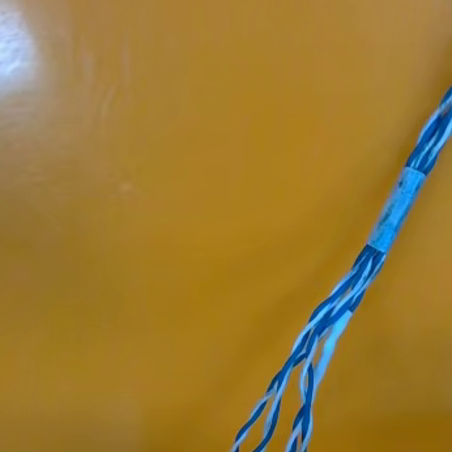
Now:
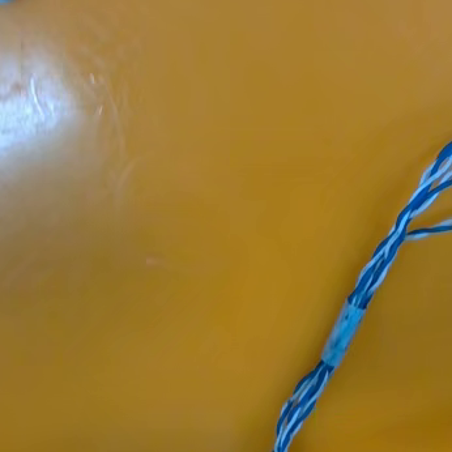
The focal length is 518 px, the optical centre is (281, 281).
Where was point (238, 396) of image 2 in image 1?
[185, 361]
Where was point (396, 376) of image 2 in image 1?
[359, 371]
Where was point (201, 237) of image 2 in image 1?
[190, 171]
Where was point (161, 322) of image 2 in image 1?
[119, 258]
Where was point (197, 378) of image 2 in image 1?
[145, 331]
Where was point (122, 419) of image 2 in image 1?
[45, 364]
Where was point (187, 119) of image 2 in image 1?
[208, 34]
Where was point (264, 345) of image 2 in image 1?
[228, 309]
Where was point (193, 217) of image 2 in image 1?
[187, 146]
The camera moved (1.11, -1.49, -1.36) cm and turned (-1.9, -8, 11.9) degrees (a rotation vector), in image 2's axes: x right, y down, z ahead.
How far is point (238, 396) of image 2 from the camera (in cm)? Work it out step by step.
Same point in image 1: (185, 361)
Lens distortion: small
Without the rotation = (185, 361) rotated by (1.9, 8, -11.9) degrees = (275, 353)
Parallax in y = 353 − 396 = -43 px
Pixels from centre = 353 − 281 = 72 px
Depth = (focal length × move down − pixels from centre × move ahead) / parallax = (518 × (-1.49) − 72 × (-1.36)) / (-43) = (-771.82 − (-97.92)) / (-43) = -673.9 / (-43) = 15.7 cm
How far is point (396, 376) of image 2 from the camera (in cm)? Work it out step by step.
Same point in image 1: (359, 371)
Lens distortion: small
Without the rotation = (359, 371) rotated by (1.9, 8, -11.9) degrees = (450, 330)
Parallax in x = 450 − 396 = 54 px
Pixels from centre = 450 − 281 = 169 px
Depth = (focal length × move right − pixels from centre × move ahead) / parallax = (518 × 1.11 − 169 × (-1.36)) / 54 = (574.98 − (-229.84)) / 54 = 804.82 / 54 = 14.9 cm
